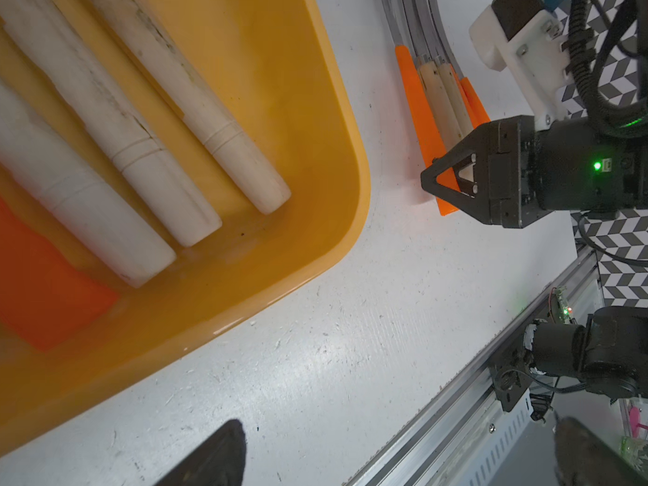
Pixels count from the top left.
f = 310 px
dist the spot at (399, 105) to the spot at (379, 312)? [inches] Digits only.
7.3
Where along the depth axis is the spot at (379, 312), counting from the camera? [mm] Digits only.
271
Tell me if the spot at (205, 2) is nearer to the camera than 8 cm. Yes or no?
no
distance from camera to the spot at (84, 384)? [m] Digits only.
0.112
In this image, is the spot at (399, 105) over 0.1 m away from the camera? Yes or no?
yes
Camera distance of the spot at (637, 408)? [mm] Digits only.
529
